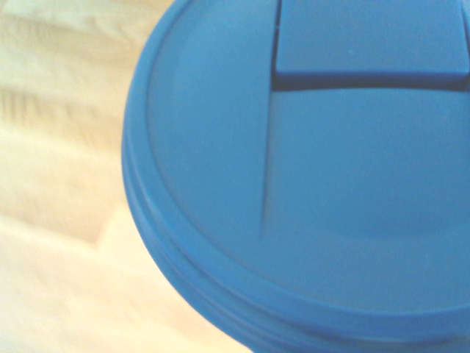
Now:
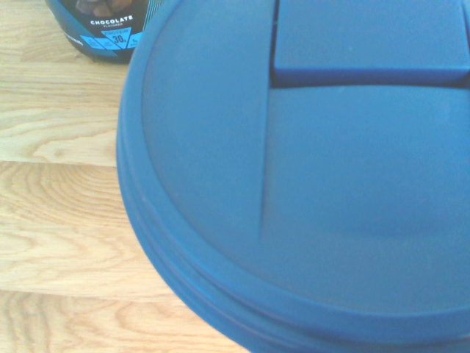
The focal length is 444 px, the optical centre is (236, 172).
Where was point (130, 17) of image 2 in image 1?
out of view
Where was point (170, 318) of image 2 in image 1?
[88, 97]
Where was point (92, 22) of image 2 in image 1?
out of view
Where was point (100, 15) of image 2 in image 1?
out of view
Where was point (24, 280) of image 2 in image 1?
[11, 61]
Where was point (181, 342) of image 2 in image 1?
[91, 109]
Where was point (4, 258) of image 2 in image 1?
[2, 47]
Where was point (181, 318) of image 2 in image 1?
[95, 98]
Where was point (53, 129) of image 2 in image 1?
out of view
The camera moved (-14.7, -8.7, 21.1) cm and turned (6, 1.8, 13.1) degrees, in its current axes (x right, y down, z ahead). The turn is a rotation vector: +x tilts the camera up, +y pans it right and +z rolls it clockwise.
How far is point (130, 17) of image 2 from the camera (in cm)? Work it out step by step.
In image 1: out of view, so can't triangulate
Estimated depth ≈ 34.2 cm
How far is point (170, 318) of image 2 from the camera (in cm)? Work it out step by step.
In image 1: (88, 97)
Lens distortion: small
Corrected for the turn = (88, 97) rotated by (-6, -1.8, -13.1) degrees = (66, 180)
Parallax in y = 180 - 318 = -138 px
Pixels from centre = 180 - 172 = 8 px
Depth = (focal length · move down - pixels from centre · move ahead) / parallax = (444 · (-8.7) - 8 · 21.1) / (-138) = (-3862.8 - 168.8) / (-138) = -4031.6 / (-138) = 29.2 cm
